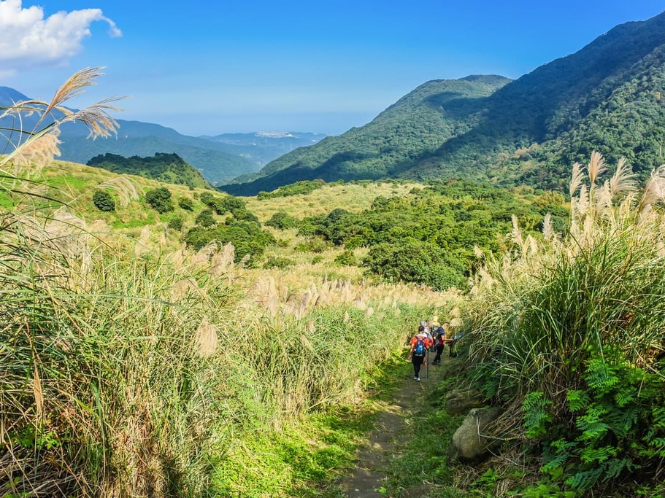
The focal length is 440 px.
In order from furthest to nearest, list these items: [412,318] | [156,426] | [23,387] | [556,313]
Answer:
[412,318] > [556,313] > [156,426] > [23,387]

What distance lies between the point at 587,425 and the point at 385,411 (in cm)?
492

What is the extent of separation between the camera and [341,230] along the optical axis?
37.6 meters

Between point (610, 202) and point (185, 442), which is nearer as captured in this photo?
point (185, 442)

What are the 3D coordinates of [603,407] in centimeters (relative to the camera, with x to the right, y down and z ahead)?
(203, 119, 330)

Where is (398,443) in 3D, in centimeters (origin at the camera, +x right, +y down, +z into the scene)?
(95, 282, 641)

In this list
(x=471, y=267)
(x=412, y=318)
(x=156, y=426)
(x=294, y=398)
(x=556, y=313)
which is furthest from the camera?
(x=471, y=267)

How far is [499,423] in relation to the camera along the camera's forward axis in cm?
459

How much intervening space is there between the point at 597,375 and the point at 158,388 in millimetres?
3348

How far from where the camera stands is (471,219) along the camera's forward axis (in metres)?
42.2

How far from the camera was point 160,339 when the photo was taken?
11.7ft

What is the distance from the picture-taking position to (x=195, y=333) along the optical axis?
157 inches

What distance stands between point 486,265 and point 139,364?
7356 mm

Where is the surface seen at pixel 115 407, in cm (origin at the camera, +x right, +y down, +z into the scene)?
(-151, 111, 310)

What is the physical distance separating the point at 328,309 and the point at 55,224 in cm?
595

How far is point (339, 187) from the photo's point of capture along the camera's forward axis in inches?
2559

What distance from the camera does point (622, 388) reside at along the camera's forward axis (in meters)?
3.19

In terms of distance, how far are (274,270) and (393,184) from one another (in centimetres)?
5127

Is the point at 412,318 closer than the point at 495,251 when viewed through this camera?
Yes

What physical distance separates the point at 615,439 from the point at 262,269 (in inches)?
806

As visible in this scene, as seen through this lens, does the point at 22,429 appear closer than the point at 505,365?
Yes

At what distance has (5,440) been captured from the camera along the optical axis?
2645 mm

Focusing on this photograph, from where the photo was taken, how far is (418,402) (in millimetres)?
8430
